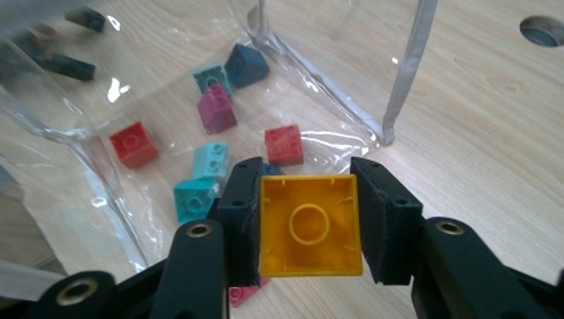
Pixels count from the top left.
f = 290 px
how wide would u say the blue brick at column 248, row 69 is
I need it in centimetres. 4.0 centimetres
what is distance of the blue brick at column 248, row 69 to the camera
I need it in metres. 0.293 metres
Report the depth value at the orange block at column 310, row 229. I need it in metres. 0.093 metres
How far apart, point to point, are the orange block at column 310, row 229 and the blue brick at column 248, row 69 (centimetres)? 23.4 centimetres
